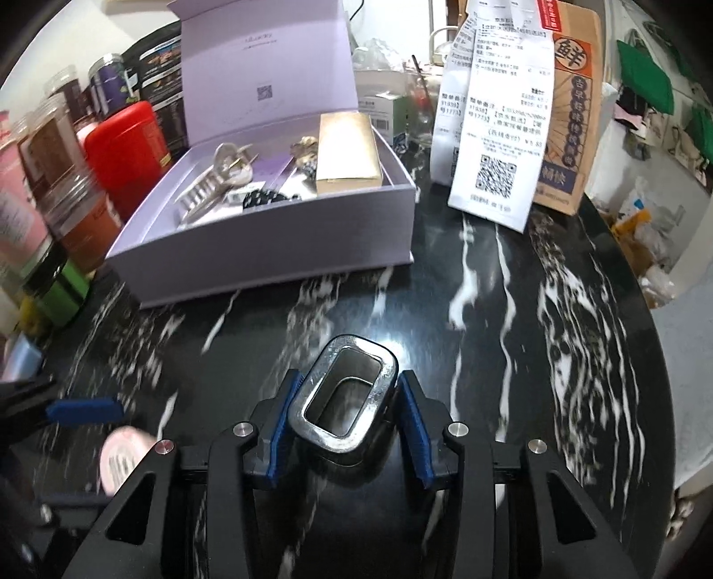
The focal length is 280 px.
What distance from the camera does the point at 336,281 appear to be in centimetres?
18.1

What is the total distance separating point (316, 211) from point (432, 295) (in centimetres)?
8.7

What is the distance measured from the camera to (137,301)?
18.9cm

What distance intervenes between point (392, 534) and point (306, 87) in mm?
407

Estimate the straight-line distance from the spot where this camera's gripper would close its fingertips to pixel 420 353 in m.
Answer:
0.041

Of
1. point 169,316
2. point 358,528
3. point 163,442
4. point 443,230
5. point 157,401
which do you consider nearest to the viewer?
point 163,442

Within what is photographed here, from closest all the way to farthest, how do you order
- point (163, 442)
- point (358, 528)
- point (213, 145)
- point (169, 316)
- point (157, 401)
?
point (163, 442)
point (358, 528)
point (157, 401)
point (169, 316)
point (213, 145)

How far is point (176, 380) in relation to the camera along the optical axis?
0.142 m

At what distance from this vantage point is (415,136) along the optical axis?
1.104 feet

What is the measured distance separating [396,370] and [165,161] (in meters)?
0.345

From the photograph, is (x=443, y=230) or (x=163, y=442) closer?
(x=163, y=442)

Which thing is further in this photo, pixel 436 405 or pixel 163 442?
pixel 436 405

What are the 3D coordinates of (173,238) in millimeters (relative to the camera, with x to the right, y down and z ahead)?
(-112, -41, 143)

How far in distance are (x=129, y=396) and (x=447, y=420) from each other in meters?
0.193

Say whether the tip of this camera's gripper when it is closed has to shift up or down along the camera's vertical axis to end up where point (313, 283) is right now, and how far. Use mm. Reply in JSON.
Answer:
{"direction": "up", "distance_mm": 50}

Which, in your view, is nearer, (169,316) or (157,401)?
(157,401)

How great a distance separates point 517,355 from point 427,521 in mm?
103

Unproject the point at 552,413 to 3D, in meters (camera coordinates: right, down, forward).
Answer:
(0.111, 0.061, 0.112)

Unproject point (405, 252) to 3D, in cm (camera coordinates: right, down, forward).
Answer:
(3.6, -3.5, 18.0)

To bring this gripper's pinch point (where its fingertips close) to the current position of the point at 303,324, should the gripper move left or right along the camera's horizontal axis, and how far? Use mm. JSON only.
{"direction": "left", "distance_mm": 30}

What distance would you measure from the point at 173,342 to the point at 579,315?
0.946 feet

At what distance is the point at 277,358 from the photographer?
14.9 cm

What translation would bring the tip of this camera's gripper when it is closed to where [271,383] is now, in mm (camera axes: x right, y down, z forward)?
(-44, 7, 11)

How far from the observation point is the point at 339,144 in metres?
0.181

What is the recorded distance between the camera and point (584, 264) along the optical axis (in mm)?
177

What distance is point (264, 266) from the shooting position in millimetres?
172

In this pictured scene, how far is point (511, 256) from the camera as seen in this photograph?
0.185 m
